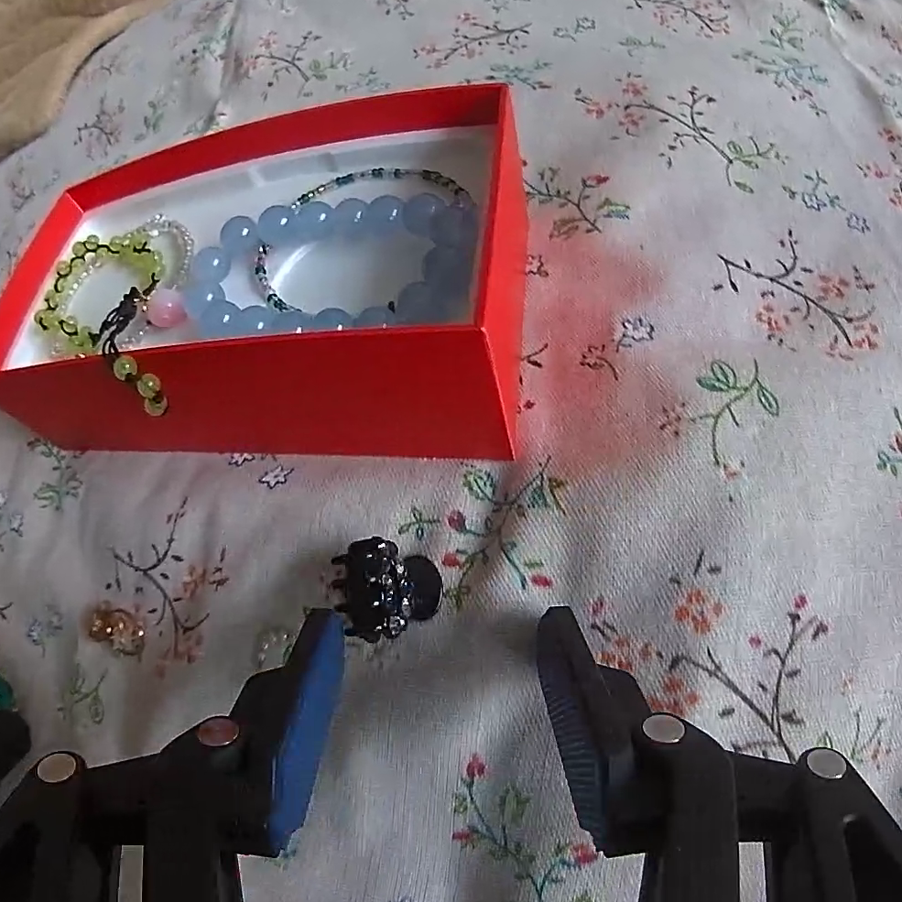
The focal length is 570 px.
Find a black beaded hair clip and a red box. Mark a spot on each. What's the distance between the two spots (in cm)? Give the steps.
Black beaded hair clip: pixel (388, 589), depth ≈ 13.9 cm
Red box: pixel (314, 403), depth ≈ 13.6 cm
Offset across the image ≈ 5.0 cm
Depth offset = 13.9 - 13.6 = 0.3 cm
Distance = √(offset across the image² + depth offset²) = √(5.0² + 0.3²) = 5.0 cm
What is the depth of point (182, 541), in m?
0.17
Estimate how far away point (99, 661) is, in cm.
15.8
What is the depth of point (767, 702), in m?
0.11
